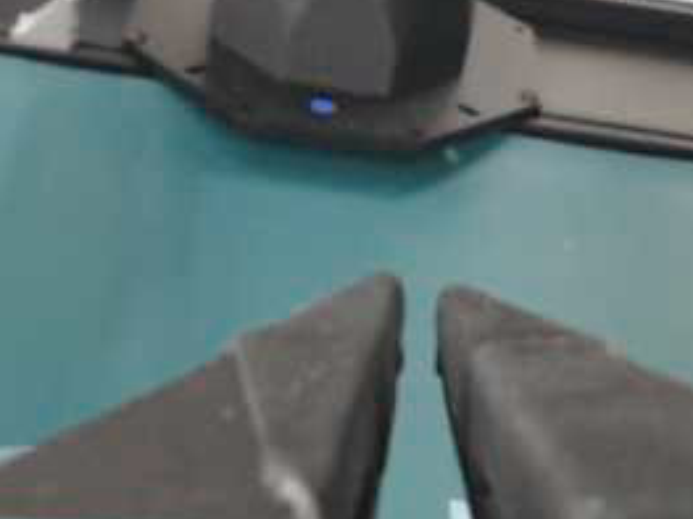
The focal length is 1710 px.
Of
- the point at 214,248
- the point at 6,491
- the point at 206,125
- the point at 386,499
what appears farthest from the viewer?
the point at 206,125

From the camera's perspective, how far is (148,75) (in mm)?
823

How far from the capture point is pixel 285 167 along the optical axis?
2.525ft

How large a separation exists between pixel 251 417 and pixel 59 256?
0.582 metres

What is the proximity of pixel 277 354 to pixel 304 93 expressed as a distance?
0.680m

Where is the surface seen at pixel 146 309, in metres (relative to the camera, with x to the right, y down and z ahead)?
(-0.077, 0.019, 0.661)

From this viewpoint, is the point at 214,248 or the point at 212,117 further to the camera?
the point at 212,117

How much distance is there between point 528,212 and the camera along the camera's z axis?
30.26 inches

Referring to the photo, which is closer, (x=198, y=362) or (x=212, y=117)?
(x=198, y=362)

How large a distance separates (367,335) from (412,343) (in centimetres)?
54.0

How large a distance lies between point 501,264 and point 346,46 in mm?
135

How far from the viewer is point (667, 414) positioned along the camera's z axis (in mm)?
110

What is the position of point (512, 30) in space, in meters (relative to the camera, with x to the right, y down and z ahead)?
(0.088, -0.121, 0.901)

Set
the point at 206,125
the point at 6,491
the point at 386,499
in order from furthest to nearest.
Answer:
1. the point at 206,125
2. the point at 386,499
3. the point at 6,491

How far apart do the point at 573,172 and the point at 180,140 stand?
0.606 ft

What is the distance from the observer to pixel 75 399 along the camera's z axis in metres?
0.610

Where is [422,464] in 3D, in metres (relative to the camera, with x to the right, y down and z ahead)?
(0.027, 0.073, 0.606)

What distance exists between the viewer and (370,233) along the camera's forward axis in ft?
2.404

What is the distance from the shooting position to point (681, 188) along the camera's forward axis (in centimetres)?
81.0

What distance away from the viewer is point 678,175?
0.820 metres

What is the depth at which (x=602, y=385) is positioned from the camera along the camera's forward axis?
0.382 ft

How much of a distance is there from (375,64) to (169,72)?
0.097 metres

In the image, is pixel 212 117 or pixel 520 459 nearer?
pixel 520 459
